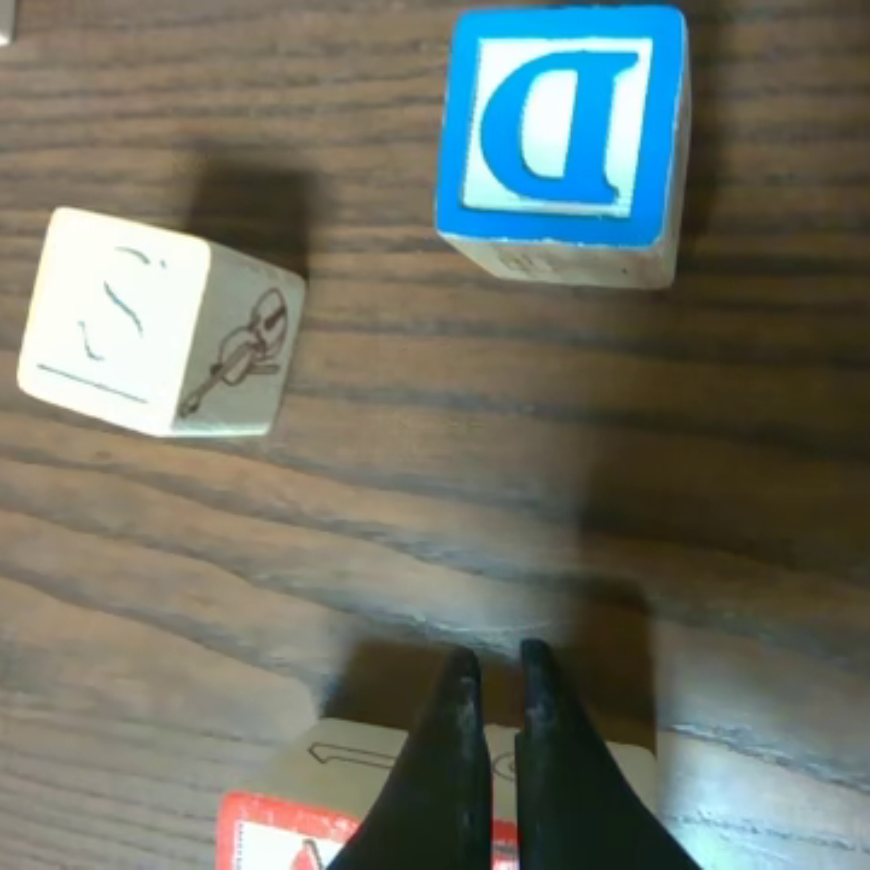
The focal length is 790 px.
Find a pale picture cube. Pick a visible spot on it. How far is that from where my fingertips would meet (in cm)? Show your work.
Where the fingertips would meet: pixel (476, 719), depth ≈ 9.5 cm
Pale picture cube: pixel (160, 334), depth ≈ 11.6 cm
Forward = object depth - fingertip depth = 11.6 - 9.5 = 2.1 cm
Right of the fingertips ≈ -4.7 cm
Down from the fingertips ≈ -4.9 cm
Straight-line distance = sqrt(forward^2 + right^2 + down^2) = sqrt(2.1^2 + (-4.7)^2 + (-4.9)^2) = 7.1 cm
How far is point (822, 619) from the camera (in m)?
0.12
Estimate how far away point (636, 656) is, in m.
0.12
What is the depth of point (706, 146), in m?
0.12
